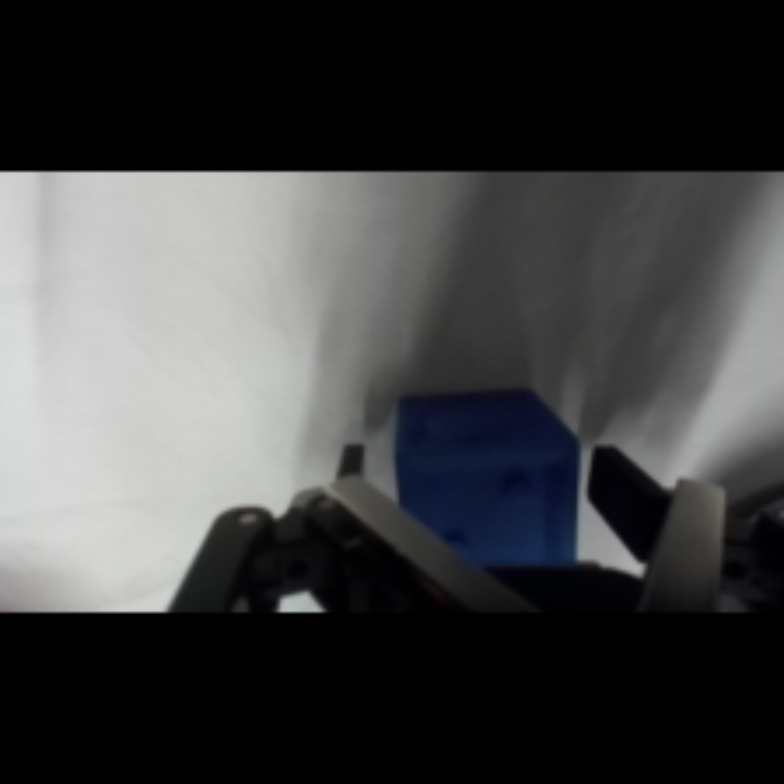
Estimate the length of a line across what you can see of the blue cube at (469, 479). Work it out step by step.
Actual size ≈ 5.3 cm
Edges: (400, 479), (575, 479)
Size in pixels = 575 − 400 = 175 px
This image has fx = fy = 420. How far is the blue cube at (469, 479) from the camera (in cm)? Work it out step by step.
Distance = focal length × actual size / size in pixels = 420 × 5.3 / 175 = 12.7 cm
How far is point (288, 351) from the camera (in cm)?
17.2
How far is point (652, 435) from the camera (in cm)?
17.4
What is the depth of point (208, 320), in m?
0.17
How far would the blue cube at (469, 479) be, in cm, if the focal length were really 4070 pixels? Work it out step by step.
Distance = focal length × actual size / size in pixels = 4070 × 5.3 / 175 = 123.3 cm
